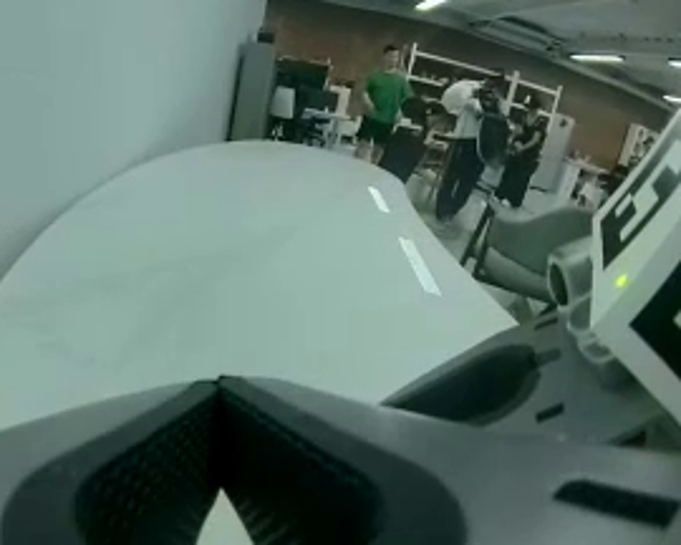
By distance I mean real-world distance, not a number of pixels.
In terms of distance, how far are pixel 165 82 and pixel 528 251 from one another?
1218mm

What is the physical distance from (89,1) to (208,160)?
410 millimetres

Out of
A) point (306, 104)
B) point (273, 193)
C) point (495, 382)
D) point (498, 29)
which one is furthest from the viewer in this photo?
point (498, 29)

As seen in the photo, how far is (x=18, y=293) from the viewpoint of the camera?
0.248m

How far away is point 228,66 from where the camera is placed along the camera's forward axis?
122.6 centimetres

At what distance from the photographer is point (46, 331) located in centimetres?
23.3

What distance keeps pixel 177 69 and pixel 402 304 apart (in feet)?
2.101

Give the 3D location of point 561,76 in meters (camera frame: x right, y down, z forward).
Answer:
(3.033, -2.344, 4.599)

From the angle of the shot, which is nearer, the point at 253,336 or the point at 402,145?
the point at 253,336

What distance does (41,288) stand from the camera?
26.3 cm

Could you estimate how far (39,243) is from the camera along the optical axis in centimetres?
30.7

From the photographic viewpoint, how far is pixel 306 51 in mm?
4238

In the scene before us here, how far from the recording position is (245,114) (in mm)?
1509

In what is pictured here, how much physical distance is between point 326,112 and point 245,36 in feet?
9.162

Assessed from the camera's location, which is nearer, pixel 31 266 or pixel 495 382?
pixel 495 382

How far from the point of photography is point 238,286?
1.217 feet

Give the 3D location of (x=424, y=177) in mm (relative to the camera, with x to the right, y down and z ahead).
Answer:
(955, -1007, 4266)

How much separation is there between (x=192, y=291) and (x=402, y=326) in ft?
0.686

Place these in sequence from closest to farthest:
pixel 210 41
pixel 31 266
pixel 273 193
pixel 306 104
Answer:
1. pixel 31 266
2. pixel 273 193
3. pixel 210 41
4. pixel 306 104

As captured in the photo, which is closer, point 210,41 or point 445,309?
point 445,309

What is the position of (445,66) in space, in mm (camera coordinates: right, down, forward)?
(1426, -2457, 4471)

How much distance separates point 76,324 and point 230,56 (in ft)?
4.190

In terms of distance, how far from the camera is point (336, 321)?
376mm
